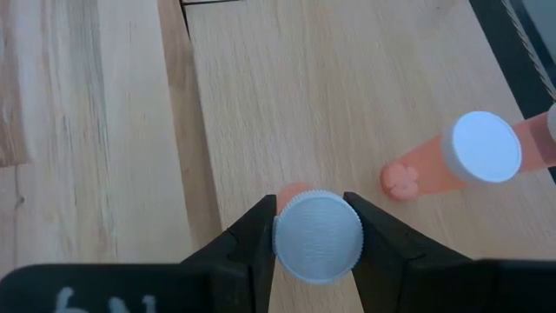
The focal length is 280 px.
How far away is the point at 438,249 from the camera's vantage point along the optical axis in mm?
64

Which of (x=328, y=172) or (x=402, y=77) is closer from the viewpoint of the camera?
(x=328, y=172)

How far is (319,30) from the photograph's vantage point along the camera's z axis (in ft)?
0.585

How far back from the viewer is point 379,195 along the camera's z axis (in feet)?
0.501

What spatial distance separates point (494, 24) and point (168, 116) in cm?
25.3

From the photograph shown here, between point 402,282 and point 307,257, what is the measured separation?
2.7 cm

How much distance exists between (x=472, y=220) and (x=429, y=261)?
123 millimetres

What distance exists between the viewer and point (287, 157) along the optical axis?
153mm

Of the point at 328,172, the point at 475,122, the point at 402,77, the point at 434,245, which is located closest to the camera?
the point at 434,245

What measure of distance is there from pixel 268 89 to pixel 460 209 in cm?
12.7

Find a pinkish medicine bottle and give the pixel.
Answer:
[294,193]

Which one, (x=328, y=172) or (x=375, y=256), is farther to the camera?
(x=328, y=172)

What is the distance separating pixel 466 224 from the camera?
6.04 inches

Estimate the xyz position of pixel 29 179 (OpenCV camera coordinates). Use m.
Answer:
(-0.159, 0.013, 0.176)

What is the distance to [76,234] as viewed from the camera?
6.72 inches

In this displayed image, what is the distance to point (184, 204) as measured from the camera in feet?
0.601

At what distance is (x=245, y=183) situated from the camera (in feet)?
0.481

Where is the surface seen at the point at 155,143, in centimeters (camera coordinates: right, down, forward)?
(-8.6, -1.0, 19.2)
